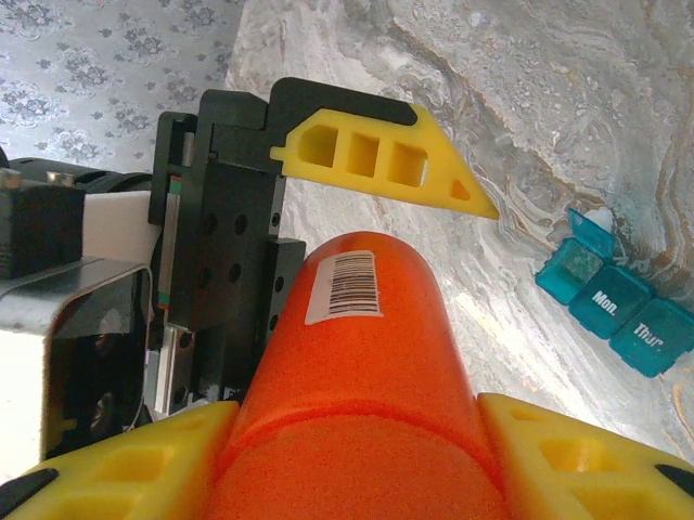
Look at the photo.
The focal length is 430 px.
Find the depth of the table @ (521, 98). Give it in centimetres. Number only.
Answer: 30
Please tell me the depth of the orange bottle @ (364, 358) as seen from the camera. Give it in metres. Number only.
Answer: 0.08
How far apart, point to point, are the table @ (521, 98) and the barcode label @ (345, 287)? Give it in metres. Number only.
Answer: 0.26
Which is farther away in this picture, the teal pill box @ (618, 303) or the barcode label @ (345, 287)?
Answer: teal pill box
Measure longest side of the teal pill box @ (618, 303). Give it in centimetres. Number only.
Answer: 4
